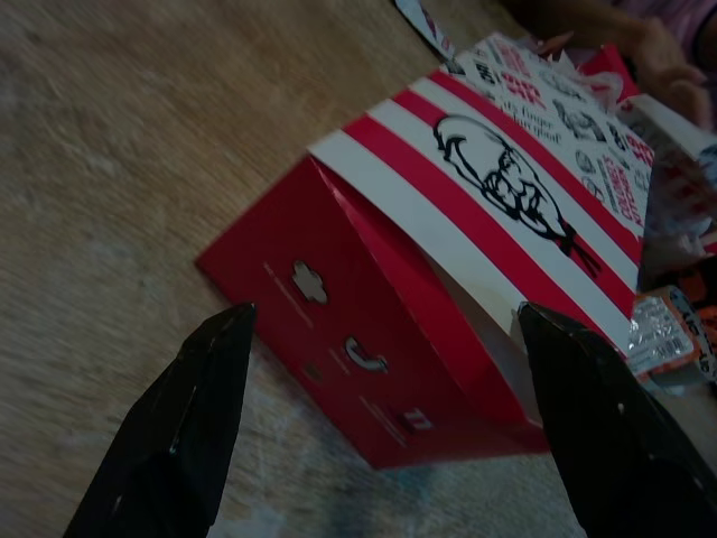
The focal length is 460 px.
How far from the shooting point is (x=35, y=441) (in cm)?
11.1

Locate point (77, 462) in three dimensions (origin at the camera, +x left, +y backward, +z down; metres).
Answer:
(0.073, -0.115, 0.049)

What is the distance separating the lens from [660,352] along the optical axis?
33.3 centimetres

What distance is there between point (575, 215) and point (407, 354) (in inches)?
3.31

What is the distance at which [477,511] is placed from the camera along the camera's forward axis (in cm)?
20.7

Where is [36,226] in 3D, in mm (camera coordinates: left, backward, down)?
(95, -130, -12)

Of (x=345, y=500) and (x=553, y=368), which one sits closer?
(x=553, y=368)

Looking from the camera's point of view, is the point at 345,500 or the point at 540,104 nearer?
the point at 345,500

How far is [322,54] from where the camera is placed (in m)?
0.277

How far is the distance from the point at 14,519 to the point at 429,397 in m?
0.104

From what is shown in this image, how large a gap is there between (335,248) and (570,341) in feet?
0.200

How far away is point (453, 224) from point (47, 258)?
4.54 inches

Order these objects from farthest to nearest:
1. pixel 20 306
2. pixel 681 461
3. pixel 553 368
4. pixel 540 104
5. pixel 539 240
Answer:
pixel 540 104, pixel 539 240, pixel 20 306, pixel 553 368, pixel 681 461

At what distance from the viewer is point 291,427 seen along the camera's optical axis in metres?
0.161

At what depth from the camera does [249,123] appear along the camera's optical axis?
0.688 feet

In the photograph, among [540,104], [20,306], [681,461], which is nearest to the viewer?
[681,461]

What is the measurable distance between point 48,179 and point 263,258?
0.232 feet

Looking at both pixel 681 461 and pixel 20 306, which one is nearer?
pixel 681 461

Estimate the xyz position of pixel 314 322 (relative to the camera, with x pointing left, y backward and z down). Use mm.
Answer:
(16, -143, 17)

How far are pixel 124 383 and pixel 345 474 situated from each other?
8.5 cm

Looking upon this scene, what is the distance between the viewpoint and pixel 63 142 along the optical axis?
0.480 feet

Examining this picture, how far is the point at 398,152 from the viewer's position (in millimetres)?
127

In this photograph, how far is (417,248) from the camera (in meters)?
0.116
